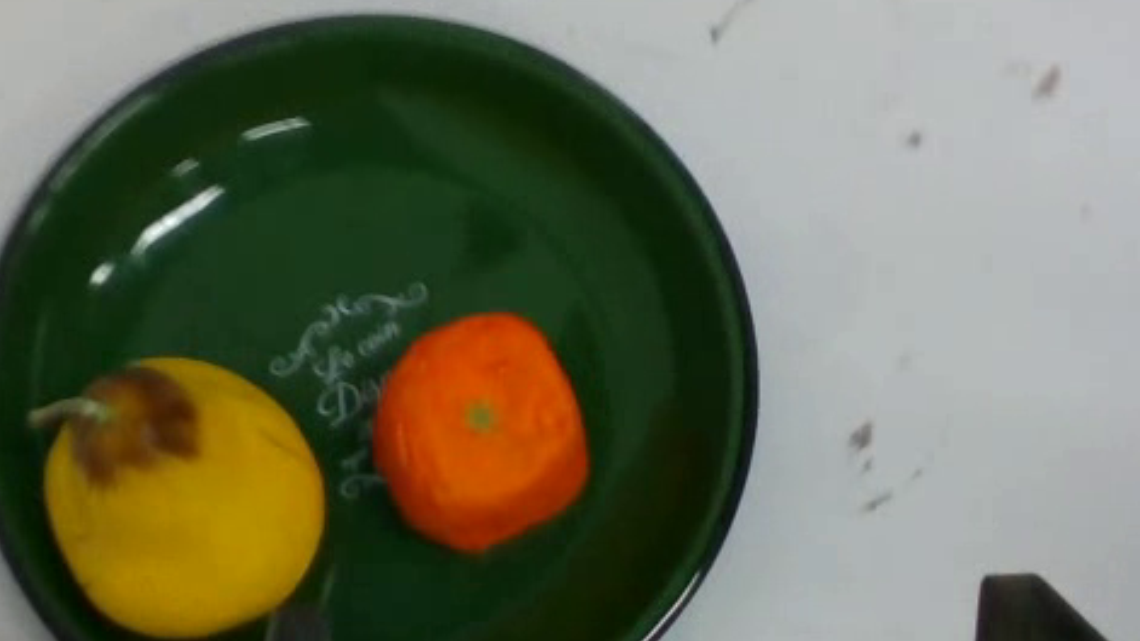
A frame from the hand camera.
If a scanner moves across this frame left to right, which of the yellow fruit near (182,480) or the orange fruit near (478,429) gets scanned earlier? the yellow fruit
Of the left or right border of the picture, which does the yellow fruit near (182,480) sit nearer to? left
If the wrist turned the camera toward the green plate near (323,189), would it be turning left or right? left
